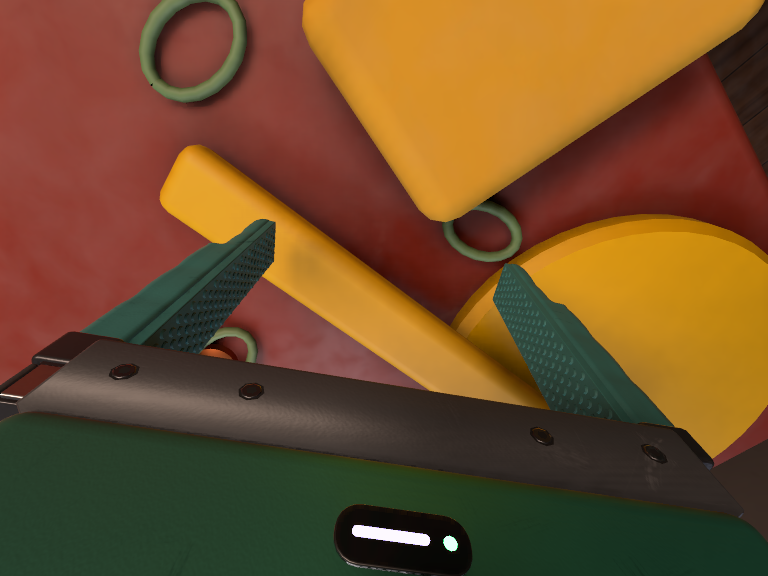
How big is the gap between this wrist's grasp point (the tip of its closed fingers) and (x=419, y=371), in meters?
0.101

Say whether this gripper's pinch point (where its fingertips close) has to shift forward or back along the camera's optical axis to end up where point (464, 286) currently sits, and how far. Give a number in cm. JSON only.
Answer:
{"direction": "forward", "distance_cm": 8.3}

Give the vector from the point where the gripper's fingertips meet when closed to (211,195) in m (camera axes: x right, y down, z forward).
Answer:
(-0.109, -0.042, 0.017)

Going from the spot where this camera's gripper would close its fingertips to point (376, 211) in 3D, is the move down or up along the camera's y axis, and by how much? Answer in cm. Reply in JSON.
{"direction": "up", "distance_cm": 4.0}

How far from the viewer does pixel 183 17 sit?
210mm

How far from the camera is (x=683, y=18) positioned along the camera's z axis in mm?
173

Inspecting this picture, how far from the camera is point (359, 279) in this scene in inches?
9.57

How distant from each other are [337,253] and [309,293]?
0.034 m

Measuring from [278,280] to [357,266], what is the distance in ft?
0.178

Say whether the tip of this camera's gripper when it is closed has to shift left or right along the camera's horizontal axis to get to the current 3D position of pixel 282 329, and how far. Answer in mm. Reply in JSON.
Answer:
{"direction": "left", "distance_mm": 87}

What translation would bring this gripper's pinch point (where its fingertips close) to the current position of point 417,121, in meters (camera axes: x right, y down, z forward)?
(0.015, -0.071, -0.020)

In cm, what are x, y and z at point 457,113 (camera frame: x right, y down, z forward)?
(3.8, -8.9, 18.7)

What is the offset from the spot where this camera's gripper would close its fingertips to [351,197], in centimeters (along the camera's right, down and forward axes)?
(-2.6, -4.9, 4.9)

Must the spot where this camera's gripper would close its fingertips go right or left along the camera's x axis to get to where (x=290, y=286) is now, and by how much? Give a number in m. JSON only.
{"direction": "left", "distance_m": 0.066}

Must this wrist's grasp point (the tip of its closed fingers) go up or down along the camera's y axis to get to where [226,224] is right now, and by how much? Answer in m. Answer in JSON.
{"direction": "up", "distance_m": 0.025}

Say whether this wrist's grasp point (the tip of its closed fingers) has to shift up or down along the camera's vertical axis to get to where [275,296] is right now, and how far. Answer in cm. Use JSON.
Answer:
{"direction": "down", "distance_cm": 2.2}

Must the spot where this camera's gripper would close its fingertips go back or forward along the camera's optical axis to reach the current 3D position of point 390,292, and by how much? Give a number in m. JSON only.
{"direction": "forward", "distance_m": 0.042}

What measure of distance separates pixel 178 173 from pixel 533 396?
290 millimetres

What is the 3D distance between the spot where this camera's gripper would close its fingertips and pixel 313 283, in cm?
6.3

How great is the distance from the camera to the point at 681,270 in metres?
0.267
